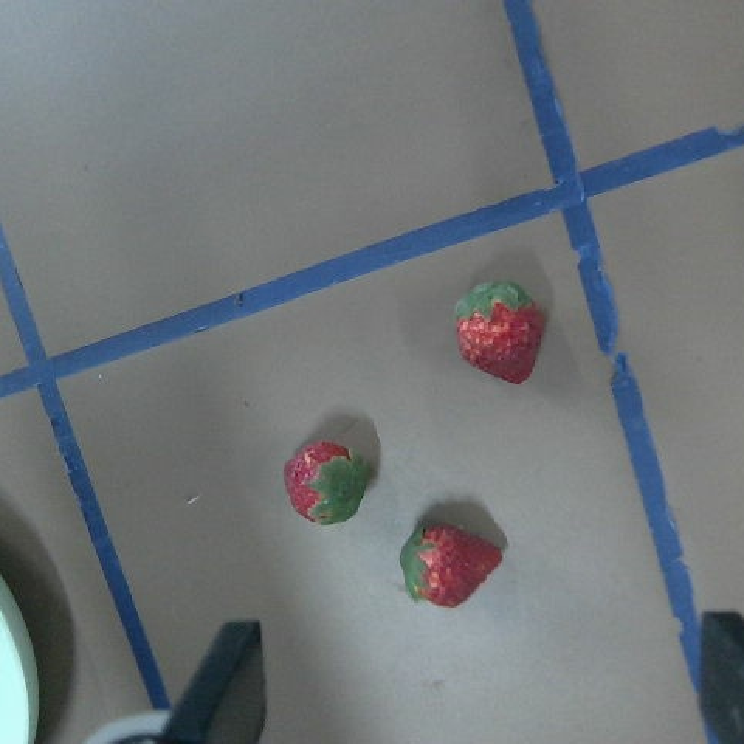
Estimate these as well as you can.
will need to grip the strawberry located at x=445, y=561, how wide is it ~33 mm
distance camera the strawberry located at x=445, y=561 ~272 mm
